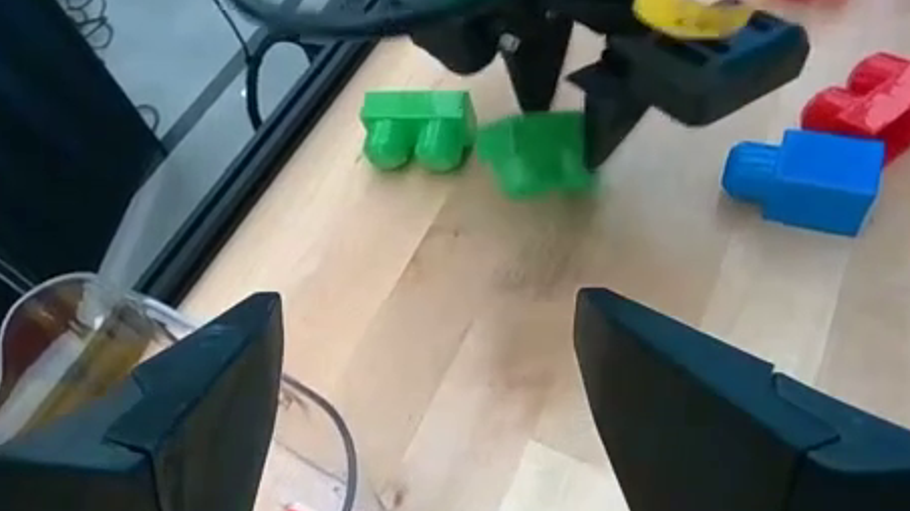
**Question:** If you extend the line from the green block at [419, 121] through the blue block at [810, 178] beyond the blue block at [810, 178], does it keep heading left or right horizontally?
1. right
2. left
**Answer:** 1

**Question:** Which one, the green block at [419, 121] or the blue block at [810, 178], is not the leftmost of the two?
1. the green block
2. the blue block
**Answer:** 2

